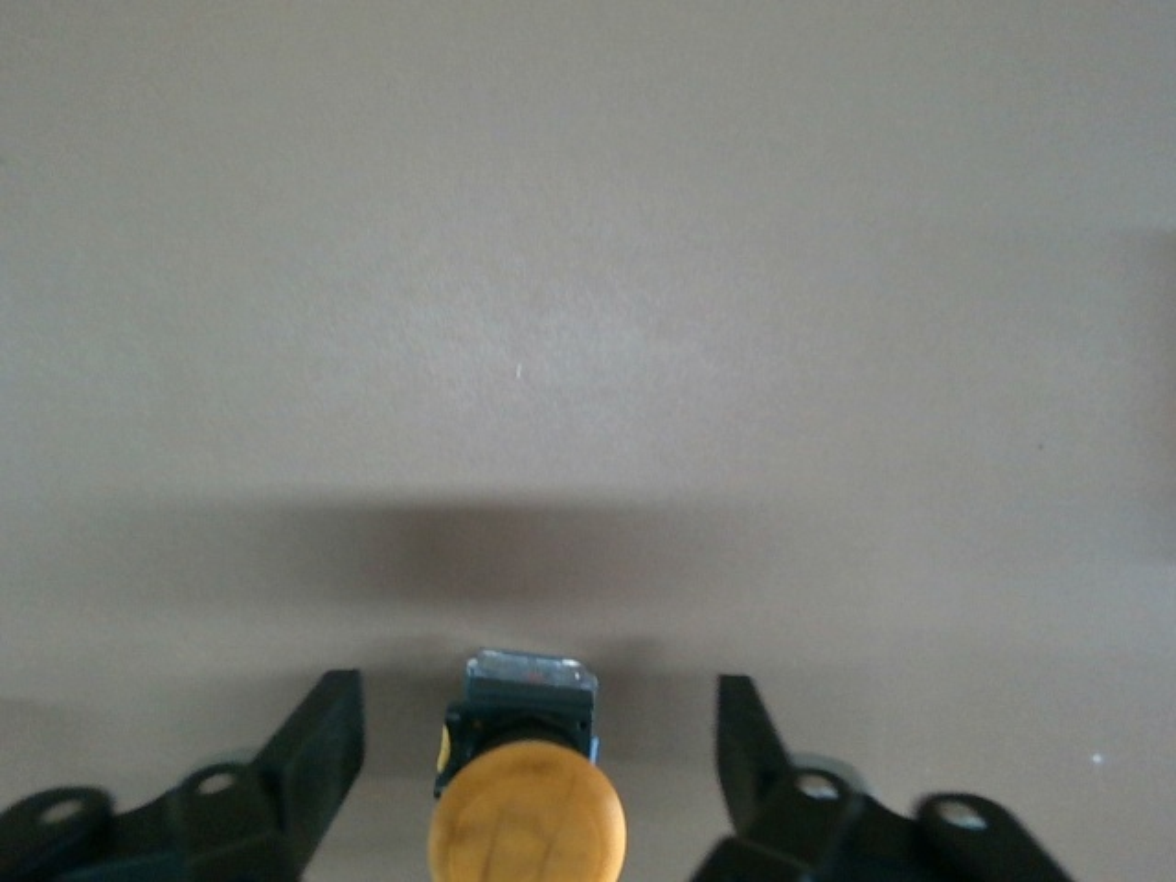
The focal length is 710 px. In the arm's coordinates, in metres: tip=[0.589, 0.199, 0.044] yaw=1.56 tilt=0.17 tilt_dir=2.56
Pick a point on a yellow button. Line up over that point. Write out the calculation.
Yellow button: at (528, 820)
Going straight down, the gripper lands at: (542, 674)
Error right in the picture ≈ -0.005 m
Error up in the picture ≈ -0.015 m
Picture right, in the arm's axes = (cos(yaw), sin(yaw)) = (cos(1.56), sin(1.56)) = (0.011, 1.000)
Picture up, in the arm's axes = (-sin(yaw), cos(yaw)) = (-1.000, 0.011)
Move = error right × picture right + error up × picture up = -0.005 × (0.011, 1.000) + (-0.015) × (-1.000, 0.011) = (0.015, -0.005) m
Target = tip + move = (0.589, 0.199) + (0.015, -0.005) = (0.604, 0.194) m
Distance to move = √(0.015² + (-0.005)²) = 0.016 m
Lined up to begin with (within 0.02 m)? 0.016 < 0.02, so yes
